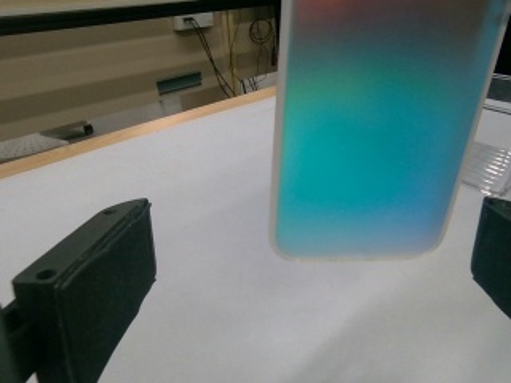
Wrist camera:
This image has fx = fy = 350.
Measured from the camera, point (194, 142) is 408 millimeters away.
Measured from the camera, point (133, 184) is 334 millimeters away.
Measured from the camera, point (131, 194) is 321 millimeters away.
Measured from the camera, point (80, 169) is 366 millimeters away.
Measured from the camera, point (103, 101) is 1368 millimeters away.
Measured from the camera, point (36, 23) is 897 millimeters away.
